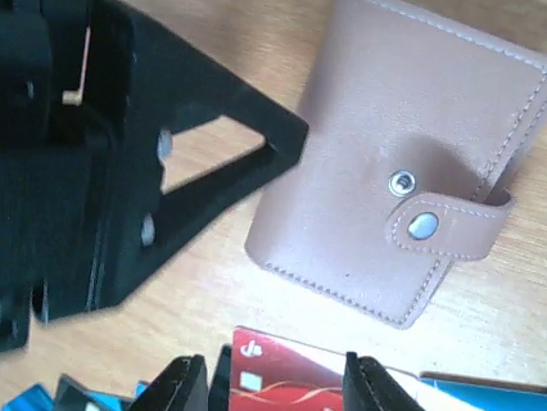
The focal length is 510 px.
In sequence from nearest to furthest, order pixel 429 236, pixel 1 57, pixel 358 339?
pixel 1 57, pixel 429 236, pixel 358 339

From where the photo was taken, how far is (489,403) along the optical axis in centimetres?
20.0

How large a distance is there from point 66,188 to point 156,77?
2.6 centimetres

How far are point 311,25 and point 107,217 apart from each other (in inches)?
4.54

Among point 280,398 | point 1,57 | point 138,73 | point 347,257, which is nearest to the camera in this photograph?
point 1,57

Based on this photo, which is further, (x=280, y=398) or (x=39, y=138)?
(x=280, y=398)

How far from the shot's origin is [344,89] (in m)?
0.169

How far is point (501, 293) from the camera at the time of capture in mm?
187

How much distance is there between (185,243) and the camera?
0.422 feet

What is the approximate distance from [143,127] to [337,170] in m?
0.093

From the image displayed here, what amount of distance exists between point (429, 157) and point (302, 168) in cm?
4.4

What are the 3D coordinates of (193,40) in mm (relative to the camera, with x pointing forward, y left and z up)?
(200, 32, 66)

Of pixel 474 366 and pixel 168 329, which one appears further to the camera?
pixel 168 329

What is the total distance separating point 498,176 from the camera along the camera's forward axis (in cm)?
16.4

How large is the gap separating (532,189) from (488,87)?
0.133 feet

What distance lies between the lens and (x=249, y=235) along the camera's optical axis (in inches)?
8.16

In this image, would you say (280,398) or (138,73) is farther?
(280,398)

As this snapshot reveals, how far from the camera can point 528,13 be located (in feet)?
0.512

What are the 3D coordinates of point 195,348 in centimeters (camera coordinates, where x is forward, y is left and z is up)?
(25.3, 3.9, -7.2)

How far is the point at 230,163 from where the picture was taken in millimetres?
145

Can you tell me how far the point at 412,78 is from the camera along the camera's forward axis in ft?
0.529

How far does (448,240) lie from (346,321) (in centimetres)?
6.8

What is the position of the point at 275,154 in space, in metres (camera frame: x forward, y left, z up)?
(0.149, -0.001, 0.015)
